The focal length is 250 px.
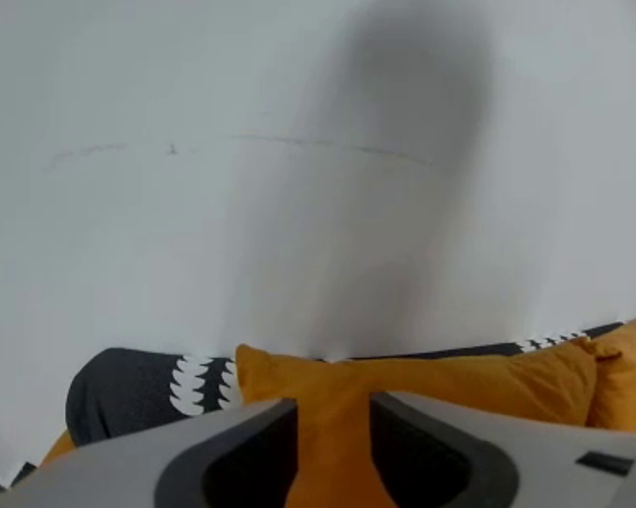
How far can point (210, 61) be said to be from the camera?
0.237 meters

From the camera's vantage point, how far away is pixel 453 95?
0.287 meters

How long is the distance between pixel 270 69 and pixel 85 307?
1.300ft

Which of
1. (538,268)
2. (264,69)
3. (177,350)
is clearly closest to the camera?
(264,69)

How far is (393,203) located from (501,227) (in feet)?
0.650

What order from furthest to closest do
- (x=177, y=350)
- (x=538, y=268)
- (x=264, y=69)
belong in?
(x=538, y=268) > (x=177, y=350) > (x=264, y=69)

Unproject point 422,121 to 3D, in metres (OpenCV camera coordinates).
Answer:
(0.134, -0.174, 0.290)

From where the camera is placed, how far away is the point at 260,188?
0.281m

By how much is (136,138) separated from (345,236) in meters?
0.282

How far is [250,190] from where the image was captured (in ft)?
0.919

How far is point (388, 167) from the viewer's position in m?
0.299

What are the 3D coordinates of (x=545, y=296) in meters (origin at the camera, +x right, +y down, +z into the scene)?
(0.465, 0.076, 0.394)

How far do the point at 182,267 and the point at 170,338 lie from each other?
10.8 centimetres

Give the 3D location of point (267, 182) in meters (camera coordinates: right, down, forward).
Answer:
(-0.059, -0.085, 0.281)

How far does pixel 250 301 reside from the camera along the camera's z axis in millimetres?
306

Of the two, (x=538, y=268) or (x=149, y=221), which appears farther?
(x=538, y=268)

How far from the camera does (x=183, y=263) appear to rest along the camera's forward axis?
28.3cm

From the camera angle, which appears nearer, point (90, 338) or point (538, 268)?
point (90, 338)

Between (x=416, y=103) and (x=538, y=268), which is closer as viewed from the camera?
(x=416, y=103)

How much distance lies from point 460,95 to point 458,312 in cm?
32.6

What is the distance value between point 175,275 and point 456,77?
460 millimetres

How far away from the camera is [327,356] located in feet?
1.108

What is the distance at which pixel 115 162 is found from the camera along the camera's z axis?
24.2 centimetres
